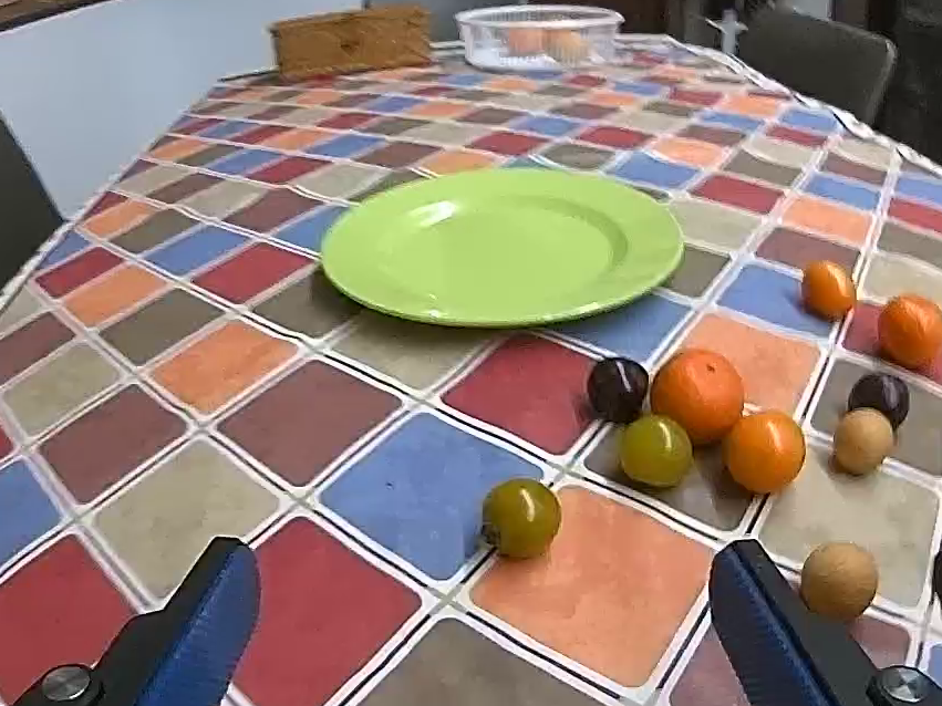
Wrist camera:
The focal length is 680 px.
Operator: How far is the green tomato at x=654, y=445 from the lime-green plate at x=494, y=246, in centimetres? Just the number.
Robot: 21.7
Operator: Please work out how wide the green tomato at x=654, y=445 is. (in centimetres) Just the number.
Robot: 2.9
Operator: Between the lime-green plate at x=494, y=246 and the dark fruit at x=617, y=380, which is at greater depth?
Robot: lime-green plate
Operator: What's the depth to the green tomato at x=654, y=445, in centimetres? Just the number.
Robot: 25.0
